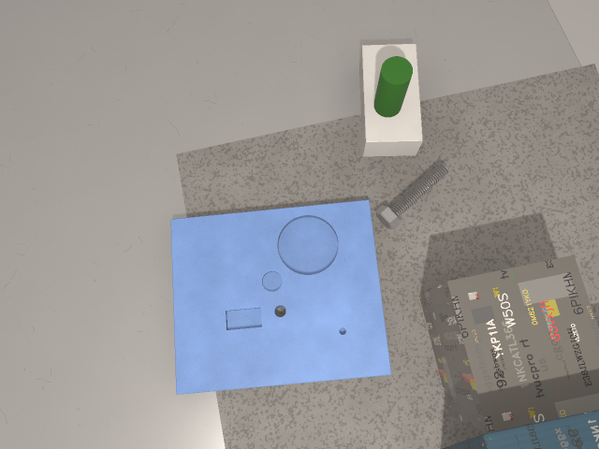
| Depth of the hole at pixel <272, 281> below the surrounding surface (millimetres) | 3 |
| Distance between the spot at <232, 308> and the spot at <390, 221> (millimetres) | 144 |
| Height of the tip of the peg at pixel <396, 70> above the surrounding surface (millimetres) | 53 |
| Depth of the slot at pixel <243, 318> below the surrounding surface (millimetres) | 5 |
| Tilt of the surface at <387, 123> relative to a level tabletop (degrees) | 0 |
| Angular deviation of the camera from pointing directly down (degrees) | 14 |
